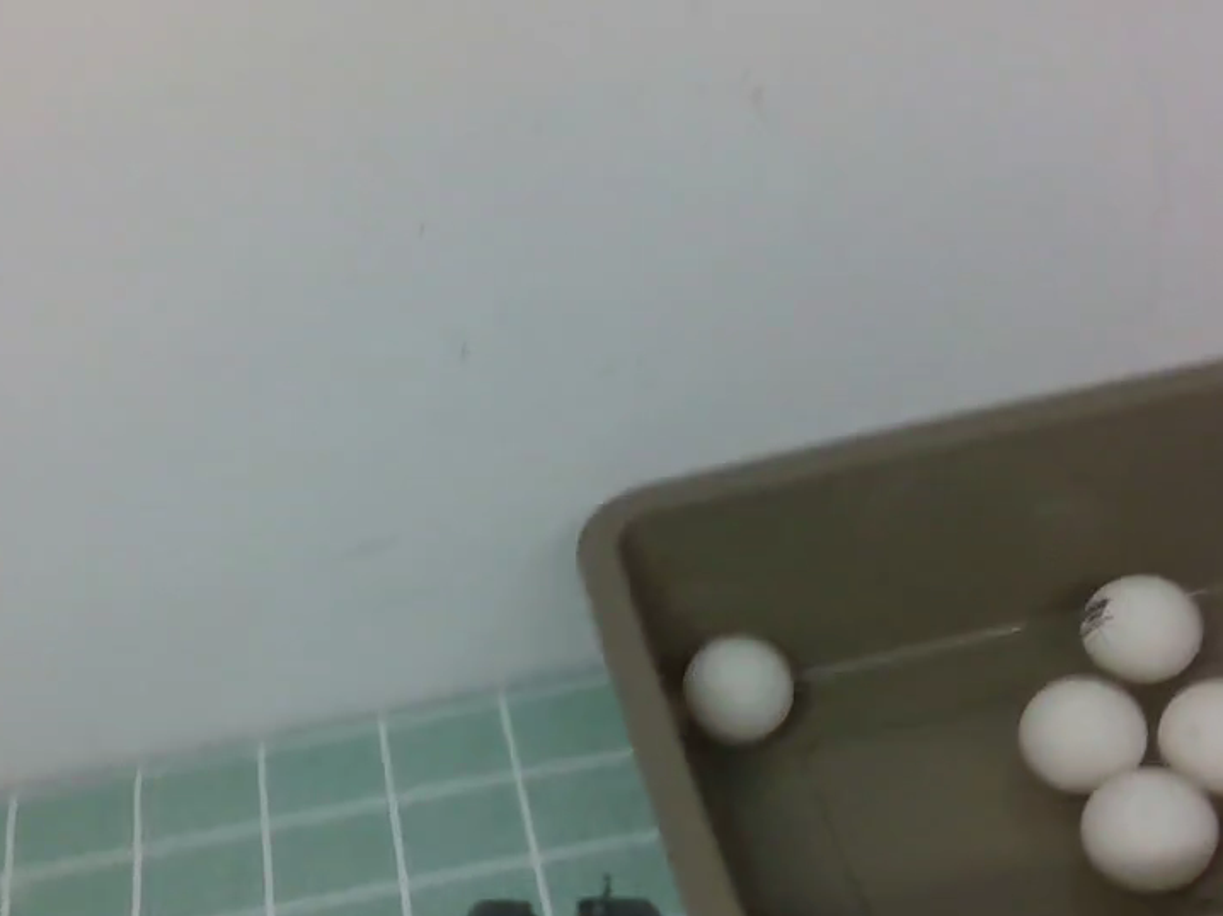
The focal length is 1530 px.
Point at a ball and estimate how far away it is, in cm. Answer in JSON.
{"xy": [1138, 615], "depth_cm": 51.7}
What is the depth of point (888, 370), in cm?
49.3
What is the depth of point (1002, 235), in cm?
46.4
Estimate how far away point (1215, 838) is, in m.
0.468
